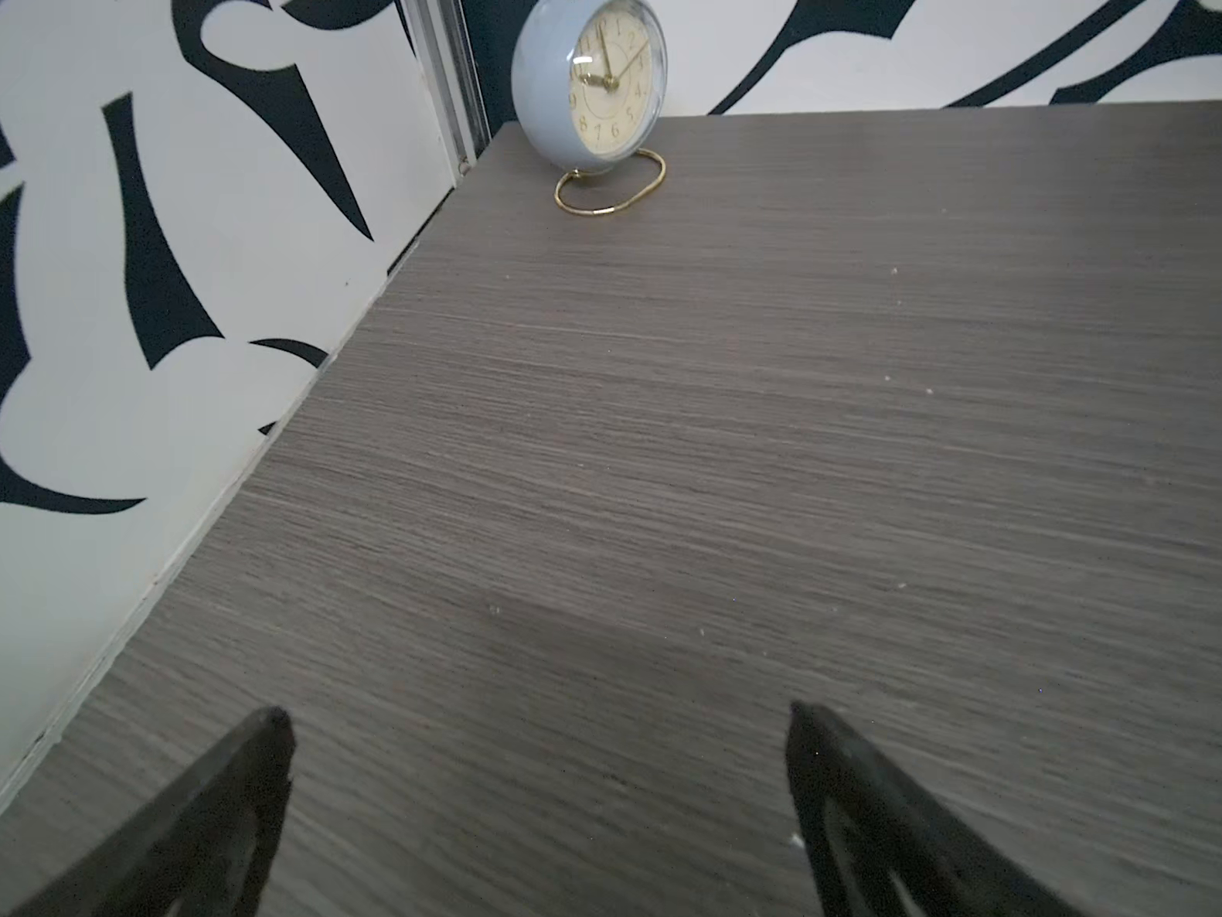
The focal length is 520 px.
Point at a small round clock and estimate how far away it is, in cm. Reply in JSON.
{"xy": [590, 46], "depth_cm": 27.3}
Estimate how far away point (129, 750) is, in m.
0.18
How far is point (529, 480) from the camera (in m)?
0.22
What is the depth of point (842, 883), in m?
0.08
